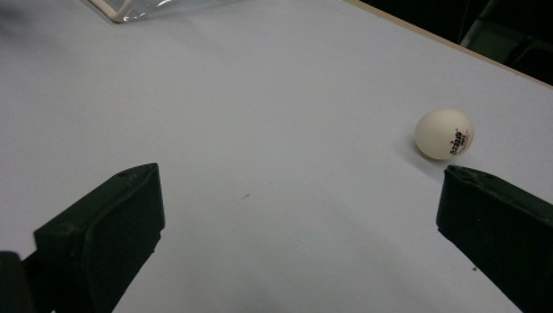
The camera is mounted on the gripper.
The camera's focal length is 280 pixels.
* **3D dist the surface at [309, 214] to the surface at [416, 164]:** 10.2 cm
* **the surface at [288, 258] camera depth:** 15.4 cm
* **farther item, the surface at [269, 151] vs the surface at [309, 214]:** the surface at [269, 151]
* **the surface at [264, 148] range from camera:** 20.8 cm
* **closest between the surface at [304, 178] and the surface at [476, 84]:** the surface at [304, 178]
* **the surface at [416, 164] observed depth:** 21.8 cm
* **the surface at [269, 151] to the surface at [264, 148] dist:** 0.5 cm
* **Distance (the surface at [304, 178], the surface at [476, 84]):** 26.7 cm
